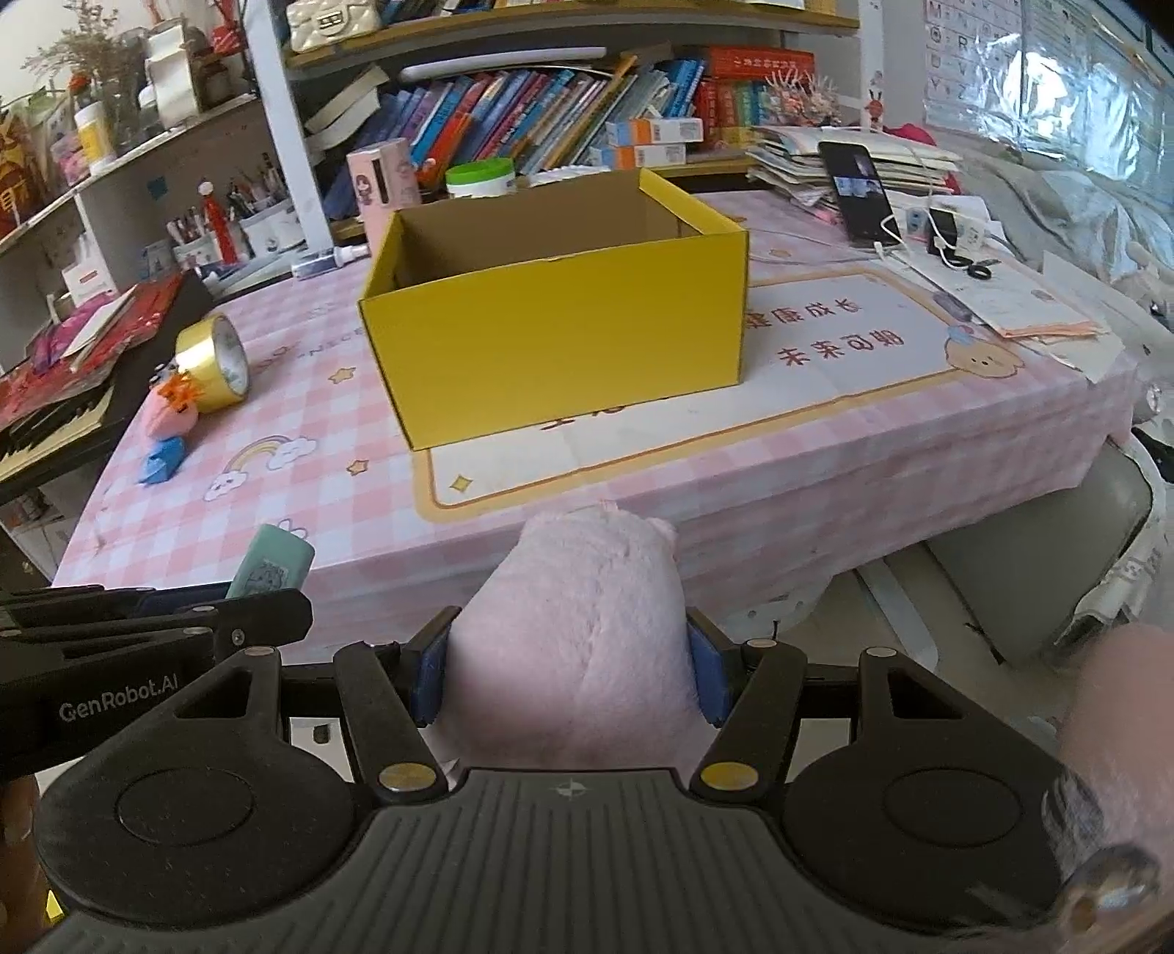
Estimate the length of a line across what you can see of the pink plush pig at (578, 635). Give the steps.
Actual size ≈ 5.2 cm
Endpoints: (451, 630), (688, 640)
Apparent size = √((688 − 451)² + (640 − 630)²) = 237 px
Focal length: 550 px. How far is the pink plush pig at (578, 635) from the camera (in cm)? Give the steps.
Depth = focal length × actual size ÷ apparent size = 550 × 5.2 ÷ 237 = 12.1 cm
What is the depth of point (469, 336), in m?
0.320
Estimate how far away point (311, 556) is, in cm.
18.7
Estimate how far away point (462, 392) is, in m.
0.347
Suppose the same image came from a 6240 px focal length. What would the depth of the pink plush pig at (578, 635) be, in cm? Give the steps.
Depth = focal length × actual size ÷ apparent size = 6240 × 5.2 ÷ 237 = 136.9 cm
